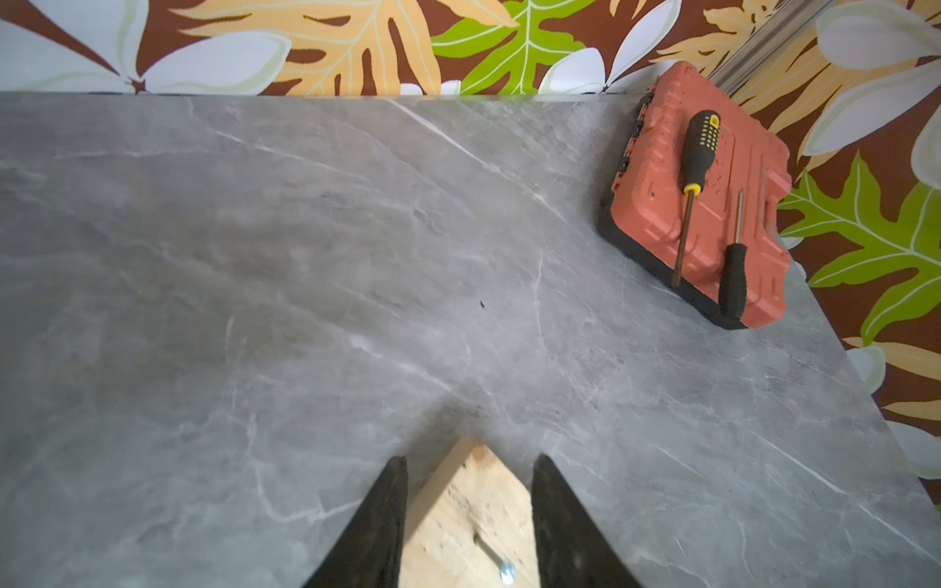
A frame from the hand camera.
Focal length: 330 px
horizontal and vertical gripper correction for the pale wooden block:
0.2 cm right; 9.8 cm down
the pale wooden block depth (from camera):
19.1 cm
